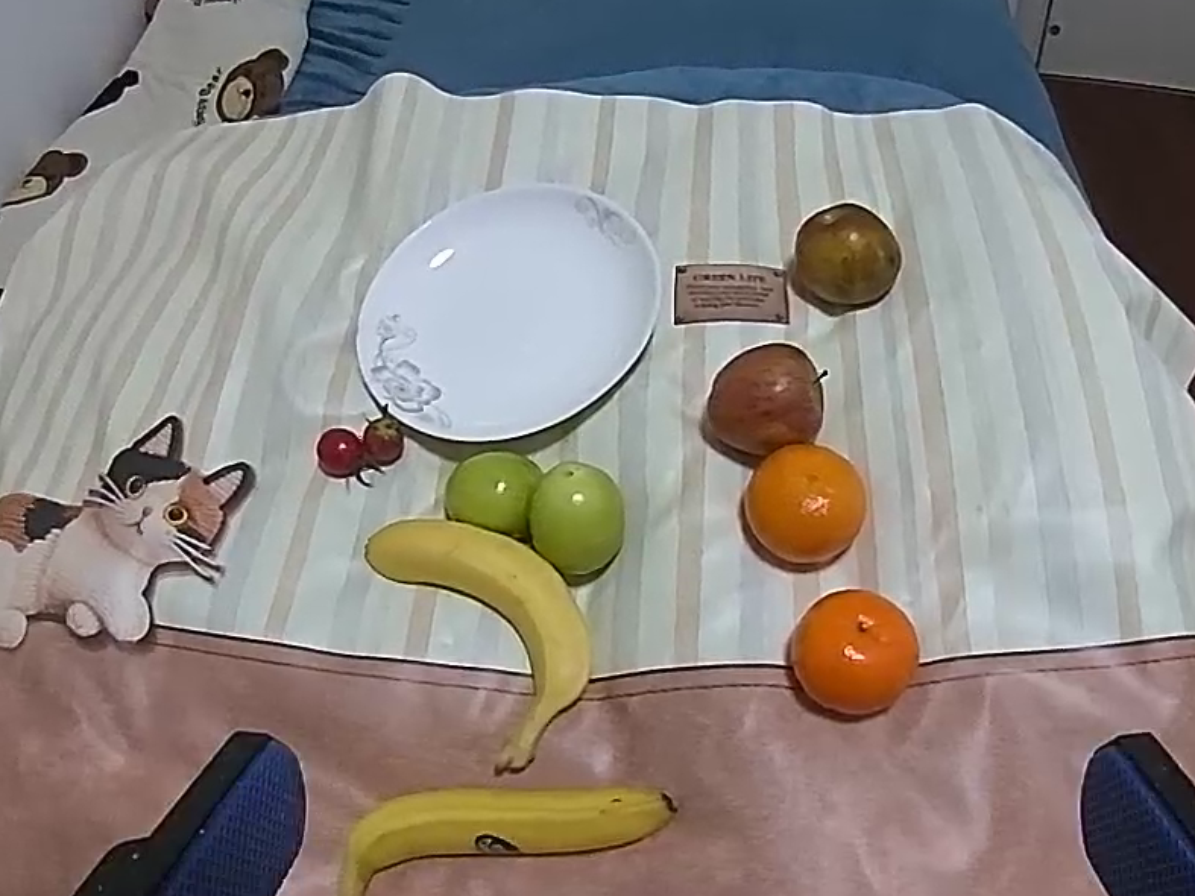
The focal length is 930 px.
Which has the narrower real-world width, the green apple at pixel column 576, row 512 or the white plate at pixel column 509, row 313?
green apple
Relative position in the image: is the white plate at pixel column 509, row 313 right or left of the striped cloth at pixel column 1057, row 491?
left
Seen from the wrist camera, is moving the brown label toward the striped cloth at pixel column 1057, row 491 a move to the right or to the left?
right
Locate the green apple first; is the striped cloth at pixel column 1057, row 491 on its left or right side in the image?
right
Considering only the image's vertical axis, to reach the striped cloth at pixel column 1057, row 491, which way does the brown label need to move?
down
